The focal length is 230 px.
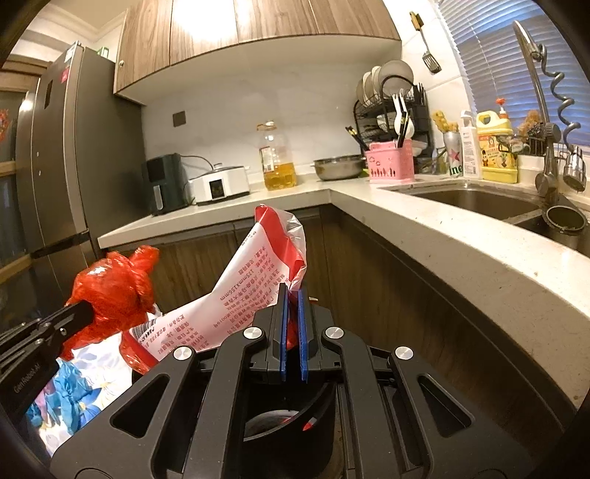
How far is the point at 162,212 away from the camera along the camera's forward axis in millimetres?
978

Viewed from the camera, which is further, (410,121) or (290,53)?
(290,53)

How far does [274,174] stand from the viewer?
3.374ft

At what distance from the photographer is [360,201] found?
0.412 meters

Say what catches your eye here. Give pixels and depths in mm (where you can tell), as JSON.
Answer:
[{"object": "snack packet", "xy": [250, 294], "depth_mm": 119}, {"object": "black bin", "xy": [288, 423]}]

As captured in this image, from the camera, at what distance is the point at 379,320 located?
1.553 ft

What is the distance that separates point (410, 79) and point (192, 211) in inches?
44.80

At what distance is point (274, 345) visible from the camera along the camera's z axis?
77 millimetres

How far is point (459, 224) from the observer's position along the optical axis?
0.188 metres

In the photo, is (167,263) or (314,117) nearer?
(167,263)

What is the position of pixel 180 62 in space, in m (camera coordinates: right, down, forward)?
(-0.534, -0.821, 0.731)

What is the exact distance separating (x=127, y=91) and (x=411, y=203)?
137.1 cm

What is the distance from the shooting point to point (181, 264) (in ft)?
2.530

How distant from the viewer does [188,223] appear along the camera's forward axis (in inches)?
28.40

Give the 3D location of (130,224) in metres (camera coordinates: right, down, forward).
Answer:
(-0.782, -0.048, 0.880)

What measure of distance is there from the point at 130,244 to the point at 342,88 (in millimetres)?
1384

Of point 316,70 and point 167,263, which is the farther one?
point 316,70

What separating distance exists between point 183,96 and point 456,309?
1.553 meters
